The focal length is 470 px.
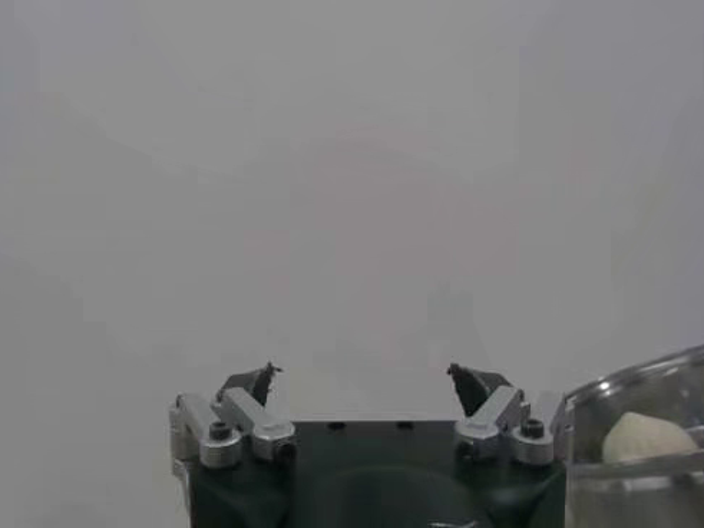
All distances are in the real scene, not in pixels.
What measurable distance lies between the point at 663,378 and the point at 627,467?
27.7cm

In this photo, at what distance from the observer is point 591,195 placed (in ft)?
1.914

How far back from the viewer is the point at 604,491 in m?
0.277

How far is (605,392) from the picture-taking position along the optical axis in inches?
19.46

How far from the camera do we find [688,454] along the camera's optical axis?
25.4 centimetres

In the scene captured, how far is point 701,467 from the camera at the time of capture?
0.252 metres

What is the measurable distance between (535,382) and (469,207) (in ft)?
0.746

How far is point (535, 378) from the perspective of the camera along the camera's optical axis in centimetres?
58.0

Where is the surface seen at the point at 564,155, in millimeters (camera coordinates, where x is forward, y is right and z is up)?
(581, 256, 131)

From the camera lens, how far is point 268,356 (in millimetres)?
546

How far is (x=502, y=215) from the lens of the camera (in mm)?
576

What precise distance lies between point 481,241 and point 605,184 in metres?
0.169

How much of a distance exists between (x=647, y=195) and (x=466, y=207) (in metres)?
0.225

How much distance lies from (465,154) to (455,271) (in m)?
0.141

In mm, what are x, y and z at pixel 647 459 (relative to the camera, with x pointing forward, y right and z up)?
(264, 164, -109)

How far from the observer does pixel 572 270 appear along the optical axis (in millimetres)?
583

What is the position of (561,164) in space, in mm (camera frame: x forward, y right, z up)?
(581, 253, 120)
